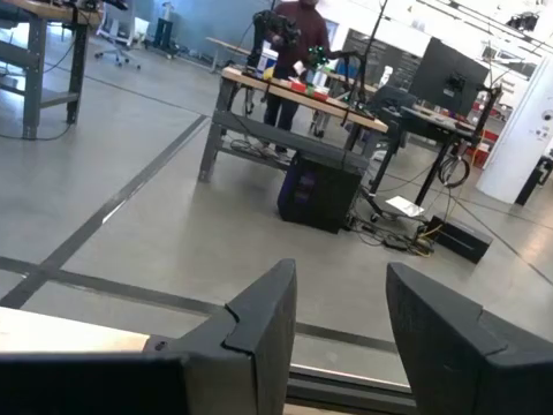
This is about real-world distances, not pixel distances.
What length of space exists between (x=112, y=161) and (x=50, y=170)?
1.105ft

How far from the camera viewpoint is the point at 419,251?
7.461 ft

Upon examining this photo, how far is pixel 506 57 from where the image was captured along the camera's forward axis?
3.981m

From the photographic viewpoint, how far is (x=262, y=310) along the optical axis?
0.073 meters

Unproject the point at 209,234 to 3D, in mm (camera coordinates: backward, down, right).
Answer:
(-1856, 133, -324)

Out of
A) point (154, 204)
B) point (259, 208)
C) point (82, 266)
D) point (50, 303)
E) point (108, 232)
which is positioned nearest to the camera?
point (50, 303)

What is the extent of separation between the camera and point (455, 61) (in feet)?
7.038

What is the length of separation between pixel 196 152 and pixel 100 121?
2.287 ft

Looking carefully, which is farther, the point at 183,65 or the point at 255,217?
the point at 183,65

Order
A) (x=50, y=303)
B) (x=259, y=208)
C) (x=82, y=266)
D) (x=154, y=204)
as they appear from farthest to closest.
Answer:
(x=259, y=208)
(x=154, y=204)
(x=82, y=266)
(x=50, y=303)

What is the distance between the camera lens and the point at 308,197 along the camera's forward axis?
215.5 centimetres

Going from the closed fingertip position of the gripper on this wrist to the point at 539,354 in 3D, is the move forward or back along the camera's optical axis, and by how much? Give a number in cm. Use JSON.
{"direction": "back", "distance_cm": 5.4}

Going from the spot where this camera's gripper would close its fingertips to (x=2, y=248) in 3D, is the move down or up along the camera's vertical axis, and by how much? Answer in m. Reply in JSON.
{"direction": "down", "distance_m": 0.127}

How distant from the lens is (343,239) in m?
2.184

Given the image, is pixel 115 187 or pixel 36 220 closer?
pixel 36 220

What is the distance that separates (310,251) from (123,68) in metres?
3.221

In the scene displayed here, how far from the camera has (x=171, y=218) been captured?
74.58 inches

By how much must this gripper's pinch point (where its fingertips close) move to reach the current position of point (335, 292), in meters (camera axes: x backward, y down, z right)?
(-1.595, 0.371, 0.257)

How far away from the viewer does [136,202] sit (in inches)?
76.45

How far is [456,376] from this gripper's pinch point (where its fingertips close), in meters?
0.047

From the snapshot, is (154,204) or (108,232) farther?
(154,204)

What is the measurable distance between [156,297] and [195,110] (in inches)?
96.24

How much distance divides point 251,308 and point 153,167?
2385mm

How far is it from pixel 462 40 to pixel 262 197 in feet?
10.607

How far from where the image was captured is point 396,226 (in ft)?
8.120

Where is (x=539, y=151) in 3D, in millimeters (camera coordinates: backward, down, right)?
(-3631, -581, 2733)

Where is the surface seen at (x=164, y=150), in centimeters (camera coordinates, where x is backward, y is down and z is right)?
(-259.1, -38.4, -75.0)
